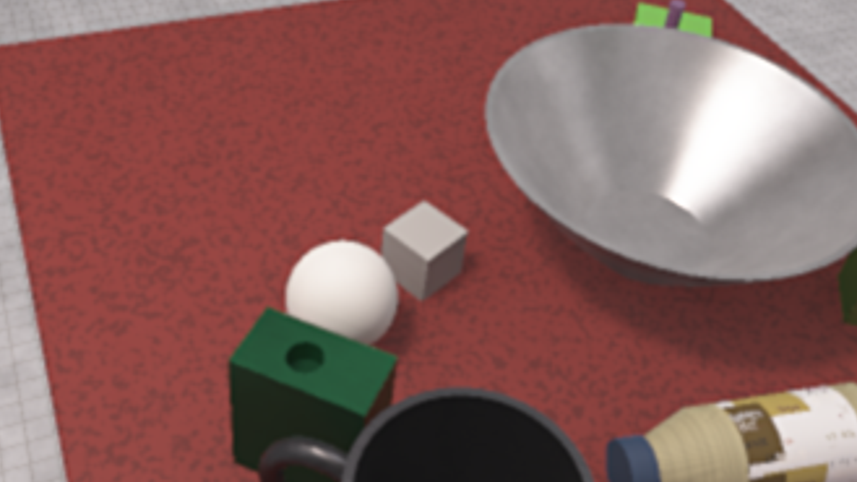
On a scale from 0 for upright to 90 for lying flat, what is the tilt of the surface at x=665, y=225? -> 90 degrees
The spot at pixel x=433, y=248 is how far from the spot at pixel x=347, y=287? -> 2.7 inches
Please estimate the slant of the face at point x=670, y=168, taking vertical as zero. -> 43 degrees
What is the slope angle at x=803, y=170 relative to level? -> 50 degrees
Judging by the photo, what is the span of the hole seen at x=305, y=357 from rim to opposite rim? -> 0.6 inches
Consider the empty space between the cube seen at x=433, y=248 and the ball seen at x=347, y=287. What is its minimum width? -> 0.8 inches
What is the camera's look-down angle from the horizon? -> 45 degrees
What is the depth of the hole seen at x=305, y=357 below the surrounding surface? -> 0.5 inches
